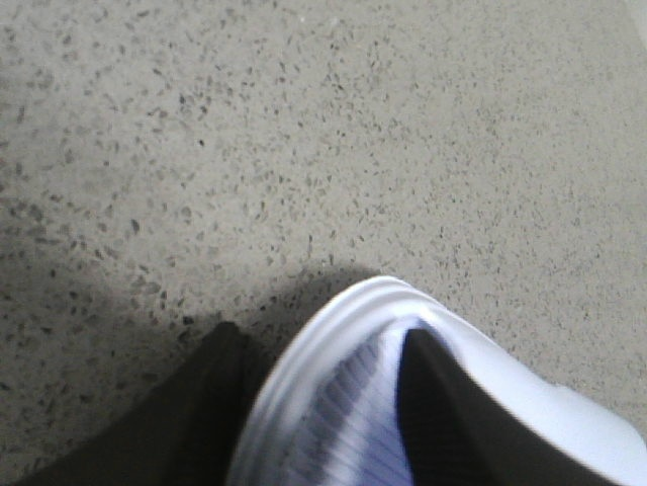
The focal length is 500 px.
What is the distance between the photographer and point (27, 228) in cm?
10.3

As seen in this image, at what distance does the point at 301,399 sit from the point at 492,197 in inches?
5.65

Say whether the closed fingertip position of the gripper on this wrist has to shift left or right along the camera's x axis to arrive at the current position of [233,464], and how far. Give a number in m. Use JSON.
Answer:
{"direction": "left", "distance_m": 0.018}

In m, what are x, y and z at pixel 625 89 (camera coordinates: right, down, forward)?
(0.207, -0.092, 0.346)

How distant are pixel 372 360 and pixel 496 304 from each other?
0.349 ft

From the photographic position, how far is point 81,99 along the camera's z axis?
0.368ft

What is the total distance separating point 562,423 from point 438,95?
0.12 metres

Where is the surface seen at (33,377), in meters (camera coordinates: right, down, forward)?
(-0.058, 0.031, 0.101)

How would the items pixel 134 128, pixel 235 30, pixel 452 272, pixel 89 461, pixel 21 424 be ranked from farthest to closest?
pixel 452 272, pixel 235 30, pixel 134 128, pixel 21 424, pixel 89 461

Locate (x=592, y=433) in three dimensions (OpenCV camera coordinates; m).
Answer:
(0.080, 0.062, 0.149)

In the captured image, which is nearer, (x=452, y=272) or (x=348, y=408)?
(x=348, y=408)

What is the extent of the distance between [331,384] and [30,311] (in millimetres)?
67

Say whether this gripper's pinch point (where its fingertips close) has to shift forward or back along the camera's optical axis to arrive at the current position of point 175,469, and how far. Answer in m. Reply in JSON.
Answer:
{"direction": "back", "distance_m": 0.052}

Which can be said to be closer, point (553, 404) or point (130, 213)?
point (130, 213)

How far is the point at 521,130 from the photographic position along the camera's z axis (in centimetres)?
24.4

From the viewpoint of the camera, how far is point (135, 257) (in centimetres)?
11.6

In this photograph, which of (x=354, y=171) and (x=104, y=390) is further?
(x=354, y=171)

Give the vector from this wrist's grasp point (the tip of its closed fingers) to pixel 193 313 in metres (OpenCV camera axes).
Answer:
(-0.032, -0.011, 0.008)

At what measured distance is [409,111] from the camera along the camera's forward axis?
0.19 meters

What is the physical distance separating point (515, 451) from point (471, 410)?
0.01 m

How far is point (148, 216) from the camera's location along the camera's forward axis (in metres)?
0.12

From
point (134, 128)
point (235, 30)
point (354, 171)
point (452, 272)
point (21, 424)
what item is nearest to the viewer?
point (21, 424)

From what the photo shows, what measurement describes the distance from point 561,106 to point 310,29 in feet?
0.58

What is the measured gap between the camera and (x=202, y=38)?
134 mm

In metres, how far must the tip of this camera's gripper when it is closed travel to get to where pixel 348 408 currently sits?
0.01

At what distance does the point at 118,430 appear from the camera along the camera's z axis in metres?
0.07

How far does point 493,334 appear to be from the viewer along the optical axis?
0.21 meters
